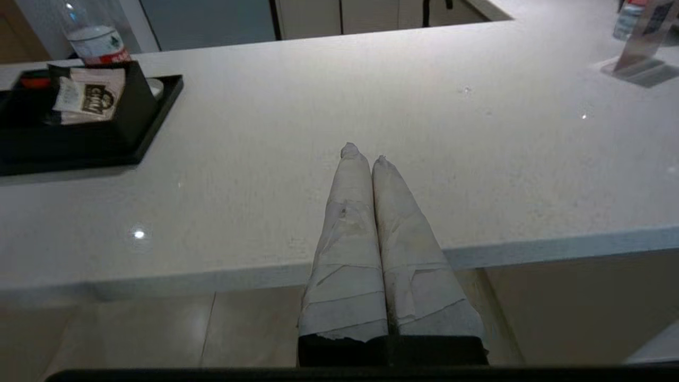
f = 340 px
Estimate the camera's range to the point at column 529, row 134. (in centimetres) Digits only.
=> 45.9
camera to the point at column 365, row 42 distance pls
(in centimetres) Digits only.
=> 71.9
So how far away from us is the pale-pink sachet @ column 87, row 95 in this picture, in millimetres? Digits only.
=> 450
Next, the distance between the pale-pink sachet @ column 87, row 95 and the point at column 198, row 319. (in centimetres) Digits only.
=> 95.6
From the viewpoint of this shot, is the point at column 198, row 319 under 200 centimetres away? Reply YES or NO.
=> YES
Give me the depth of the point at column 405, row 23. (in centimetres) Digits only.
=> 185.9
